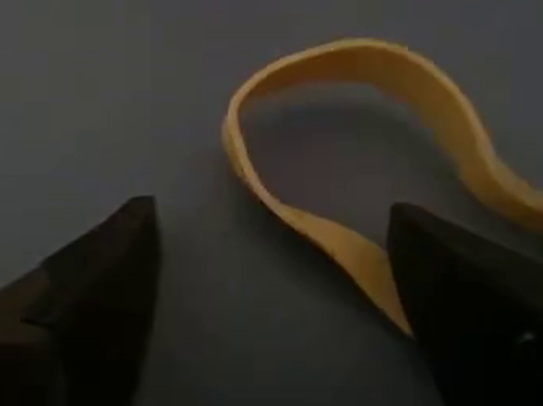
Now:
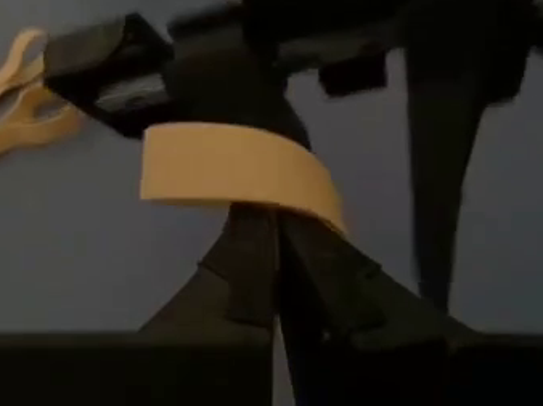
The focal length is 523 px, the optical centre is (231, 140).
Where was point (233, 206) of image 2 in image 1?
on the gripper
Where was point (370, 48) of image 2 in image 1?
moved
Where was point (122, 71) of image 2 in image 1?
moved
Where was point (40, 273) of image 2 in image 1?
out of view
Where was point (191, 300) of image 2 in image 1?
on the gripper
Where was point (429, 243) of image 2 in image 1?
moved
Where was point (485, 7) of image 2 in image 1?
moved
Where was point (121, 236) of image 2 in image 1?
out of view
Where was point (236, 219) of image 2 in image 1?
on the gripper
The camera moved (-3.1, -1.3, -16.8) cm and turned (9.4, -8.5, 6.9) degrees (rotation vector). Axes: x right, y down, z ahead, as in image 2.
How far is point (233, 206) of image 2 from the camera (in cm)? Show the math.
Same point in image 1: it moves with the camera, so can't triangulate
Depth by eye ≈ 10.3 cm
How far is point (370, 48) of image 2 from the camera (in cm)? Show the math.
Same point in image 1: it moved, so can't triangulate
Depth by eye ≈ 15.6 cm
